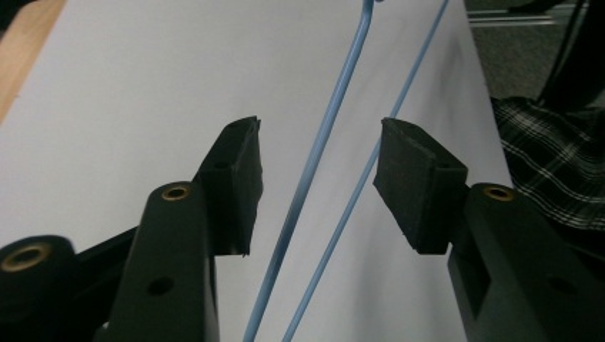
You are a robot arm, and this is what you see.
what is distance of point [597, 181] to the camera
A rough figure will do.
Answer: Roughly 281 millimetres.
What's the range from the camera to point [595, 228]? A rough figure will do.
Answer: That's 255 millimetres.
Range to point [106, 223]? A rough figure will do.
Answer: 269 millimetres or so.
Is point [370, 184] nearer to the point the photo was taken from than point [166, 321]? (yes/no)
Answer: No.
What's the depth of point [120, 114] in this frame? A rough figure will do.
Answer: Roughly 323 millimetres.
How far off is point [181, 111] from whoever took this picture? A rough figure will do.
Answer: 315 millimetres, roughly.
